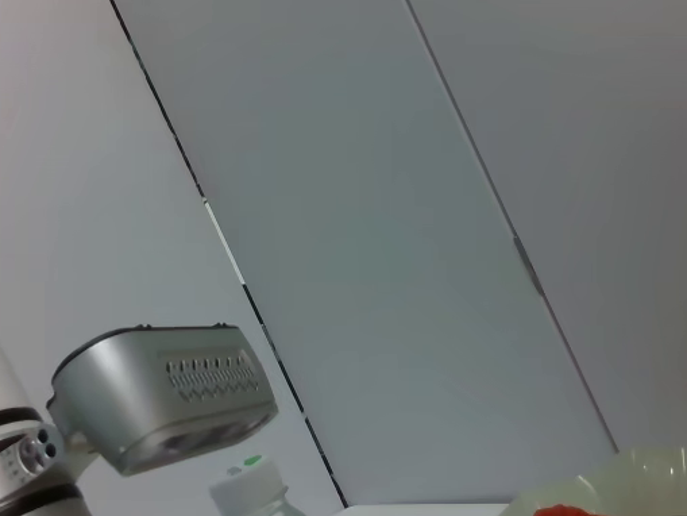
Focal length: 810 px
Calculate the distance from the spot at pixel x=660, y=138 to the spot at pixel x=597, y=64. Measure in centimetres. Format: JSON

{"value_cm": 6}

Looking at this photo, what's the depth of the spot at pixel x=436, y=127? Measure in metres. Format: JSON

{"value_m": 0.63}

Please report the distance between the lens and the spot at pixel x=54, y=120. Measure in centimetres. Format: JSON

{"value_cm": 86}

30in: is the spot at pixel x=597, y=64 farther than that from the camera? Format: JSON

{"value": false}

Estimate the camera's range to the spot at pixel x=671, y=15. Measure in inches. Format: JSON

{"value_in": 18}

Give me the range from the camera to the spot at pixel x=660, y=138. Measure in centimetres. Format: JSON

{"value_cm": 49}

